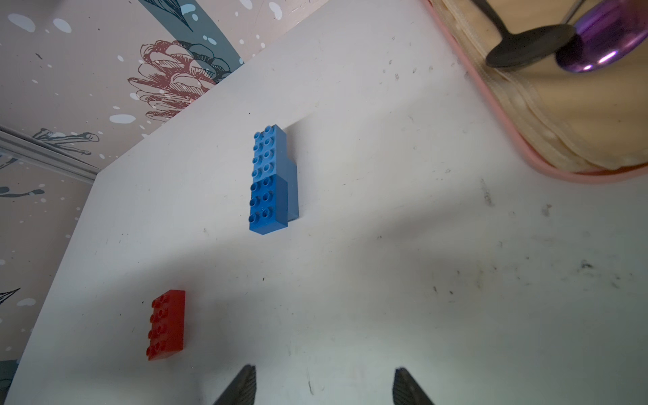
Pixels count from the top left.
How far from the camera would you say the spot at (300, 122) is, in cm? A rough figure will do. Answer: 25cm.
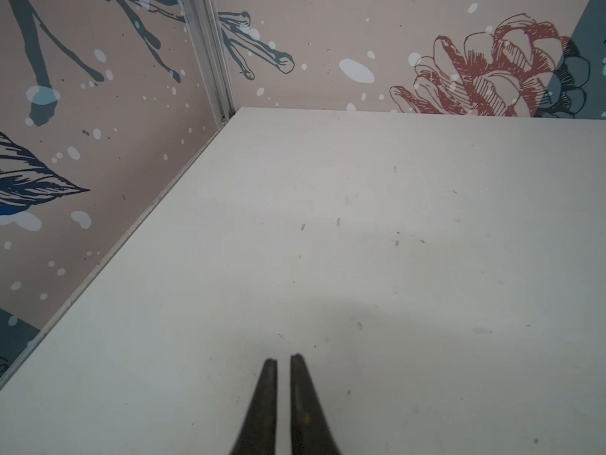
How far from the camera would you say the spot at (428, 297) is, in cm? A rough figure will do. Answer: 23cm.
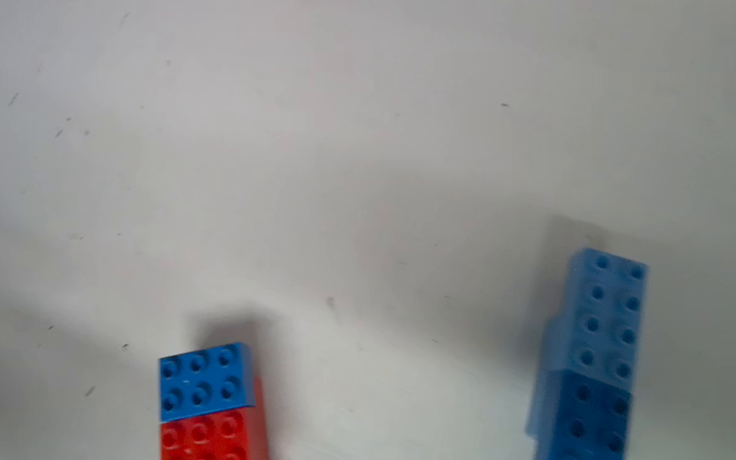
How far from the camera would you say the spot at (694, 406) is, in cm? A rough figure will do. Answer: 24cm.
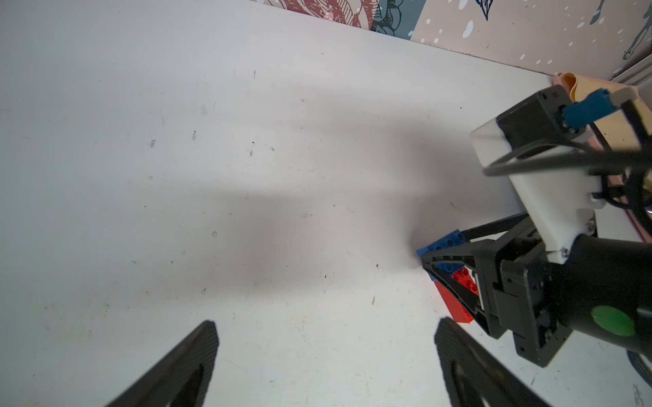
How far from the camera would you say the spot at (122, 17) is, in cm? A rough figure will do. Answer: 29cm.
